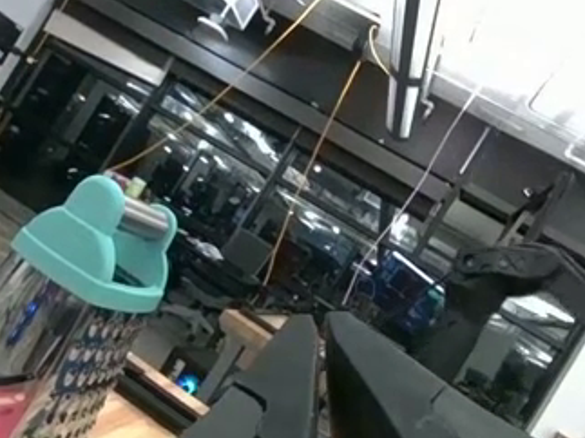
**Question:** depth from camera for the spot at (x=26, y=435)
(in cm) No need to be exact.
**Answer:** 35 centimetres

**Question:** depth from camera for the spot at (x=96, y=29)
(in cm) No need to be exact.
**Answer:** 523 centimetres

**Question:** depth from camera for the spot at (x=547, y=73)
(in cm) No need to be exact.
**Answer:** 421 centimetres

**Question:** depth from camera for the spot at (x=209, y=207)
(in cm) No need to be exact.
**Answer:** 505 centimetres

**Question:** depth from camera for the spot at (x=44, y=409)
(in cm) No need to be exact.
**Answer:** 36 centimetres

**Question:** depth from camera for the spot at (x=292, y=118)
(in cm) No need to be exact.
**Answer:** 518 centimetres

